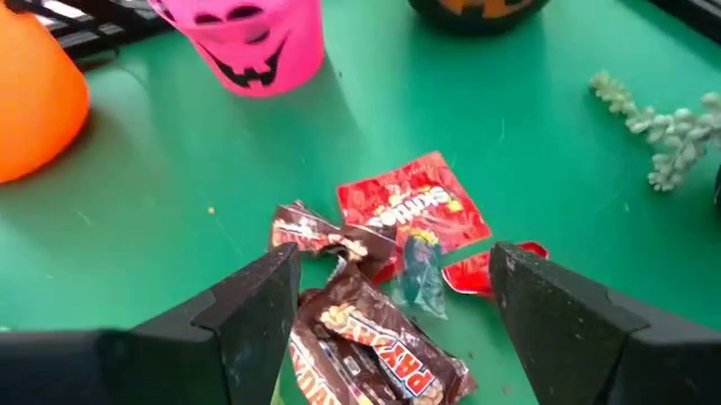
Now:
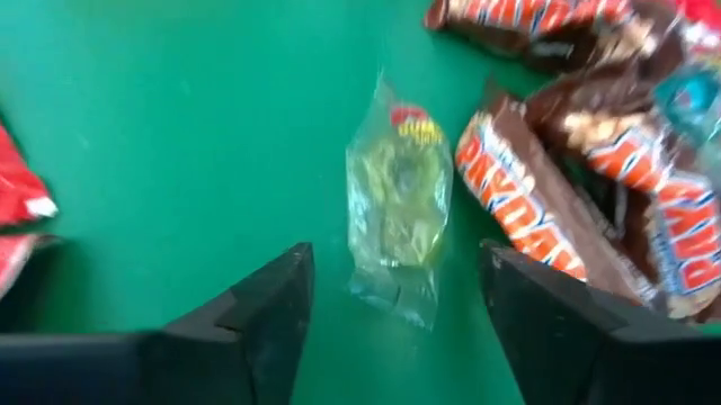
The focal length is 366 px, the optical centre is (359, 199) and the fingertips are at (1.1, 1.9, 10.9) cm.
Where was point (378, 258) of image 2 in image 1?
out of view
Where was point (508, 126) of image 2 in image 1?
[298, 327]
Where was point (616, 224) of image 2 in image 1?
[369, 366]
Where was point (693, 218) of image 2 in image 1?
[394, 355]
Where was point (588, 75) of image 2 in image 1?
[331, 283]
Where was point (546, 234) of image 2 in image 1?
[322, 390]
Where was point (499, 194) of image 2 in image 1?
[298, 371]
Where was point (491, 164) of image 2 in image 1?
[294, 352]
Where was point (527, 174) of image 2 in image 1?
[310, 355]
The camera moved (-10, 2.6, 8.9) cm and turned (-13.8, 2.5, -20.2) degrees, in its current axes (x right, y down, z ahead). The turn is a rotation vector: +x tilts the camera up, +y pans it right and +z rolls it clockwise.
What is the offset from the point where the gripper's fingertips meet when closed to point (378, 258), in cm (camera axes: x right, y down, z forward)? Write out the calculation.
Match in image 1: out of view, so can't triangulate
Depth by eye ≈ 11.8 cm
Right of the camera = (x − centre x) × depth / focal length = (378 − 359) × 11.8 / 366 = 0.6 cm
Down from the camera = (y − centre y) × depth / focal length = (258 − 199) × 11.8 / 366 = 1.9 cm
From the fingertips = (right, down, depth) − fingertips = (0.6, 1.9, 11.8) − (1.1, 1.9, 10.9) = (-0.5, 0.0, 0.9) cm
Between the fingers? maybe
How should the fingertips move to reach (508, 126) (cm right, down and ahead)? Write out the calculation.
Match in image 1: (298, 327)
Lens distortion: small
With the camera's turn undone = (298, 327) rotated by (13.8, -2.5, 20.2) degrees = (261, 206)
Parallax in x = 261 − 508 = -247 px
Pixels from centre = 261 − 359 = -98 px
Depth = (focal length × move right − pixels from centre × move ahead) / parallax = (366 × (-10) − (-98) × 8.9) / (-247) = (-3660 − (-872.2)) / (-247) = -2787.8 / (-247) = 11.3 cm
Right of the camera = (x − centre x) × depth / focal length = (508 − 359) × 11.3 / 366 = 4.6 cm
Down from the camera = (y − centre y) × depth / focal length = (126 − 199) × 11.3 / 366 = -2.3 cm
From the fingertips = (right, down, depth) − fingertips = (4.6, -2.3, 11.3) − (1.1, 1.9, 10.9) = (3.5, -4.2, 0.4) cm
Between the fingers? no
